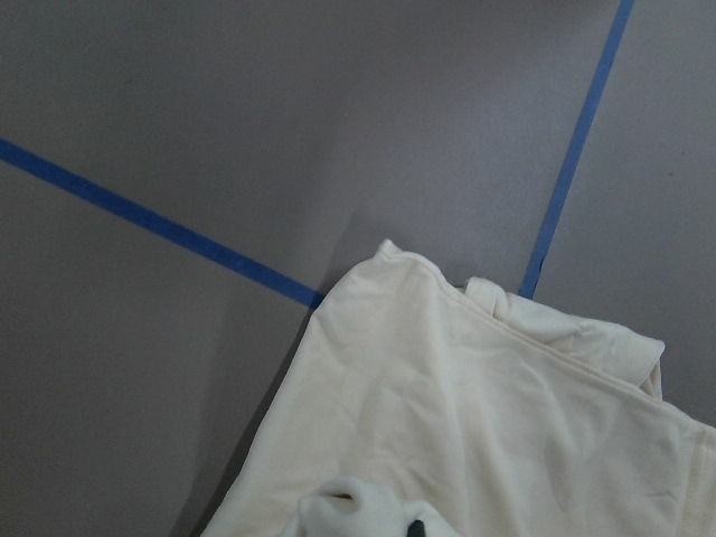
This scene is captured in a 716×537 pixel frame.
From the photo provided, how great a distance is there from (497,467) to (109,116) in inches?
11.24

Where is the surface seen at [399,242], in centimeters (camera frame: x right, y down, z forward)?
(2.4, -1.7, 30.8)

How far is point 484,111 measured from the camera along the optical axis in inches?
13.17

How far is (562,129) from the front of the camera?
1.134 ft

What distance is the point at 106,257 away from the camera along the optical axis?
271mm

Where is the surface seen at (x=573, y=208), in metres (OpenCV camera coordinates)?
(0.139, -0.041, 0.337)

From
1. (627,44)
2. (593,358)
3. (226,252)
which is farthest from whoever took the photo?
(627,44)

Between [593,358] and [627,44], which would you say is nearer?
[593,358]

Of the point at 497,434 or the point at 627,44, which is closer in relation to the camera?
the point at 497,434

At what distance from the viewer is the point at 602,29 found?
0.366m

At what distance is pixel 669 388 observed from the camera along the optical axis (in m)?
0.333

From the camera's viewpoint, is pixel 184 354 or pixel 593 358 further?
pixel 593 358

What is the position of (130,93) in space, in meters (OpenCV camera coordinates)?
(-0.126, -0.098, 0.287)

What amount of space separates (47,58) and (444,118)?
22.8 centimetres

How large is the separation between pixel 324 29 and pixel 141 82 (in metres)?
0.113

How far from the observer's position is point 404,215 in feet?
1.019

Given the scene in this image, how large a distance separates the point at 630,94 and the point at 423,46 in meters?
0.154

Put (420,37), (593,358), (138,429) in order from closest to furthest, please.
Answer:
(138,429), (593,358), (420,37)

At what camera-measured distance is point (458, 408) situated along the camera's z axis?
0.287 meters

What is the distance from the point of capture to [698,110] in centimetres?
37.6

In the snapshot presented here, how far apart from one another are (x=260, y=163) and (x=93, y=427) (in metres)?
0.163

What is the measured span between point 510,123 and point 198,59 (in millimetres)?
196

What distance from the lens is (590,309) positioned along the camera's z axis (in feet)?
1.077
